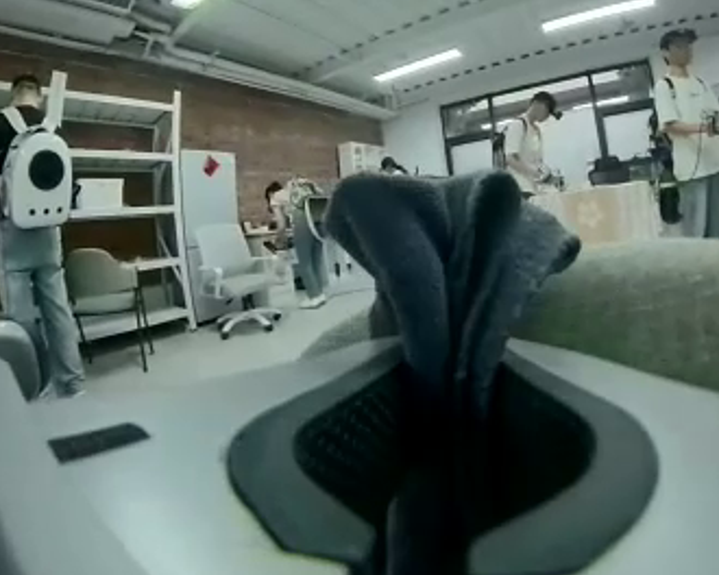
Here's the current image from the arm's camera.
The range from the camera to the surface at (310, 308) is 3.27m.
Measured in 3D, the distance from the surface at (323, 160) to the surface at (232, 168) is 1.98m.
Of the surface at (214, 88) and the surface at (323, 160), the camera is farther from the surface at (323, 160).
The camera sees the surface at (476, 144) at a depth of 4.50m.
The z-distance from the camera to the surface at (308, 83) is 4.06m.
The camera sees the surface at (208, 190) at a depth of 2.91m.
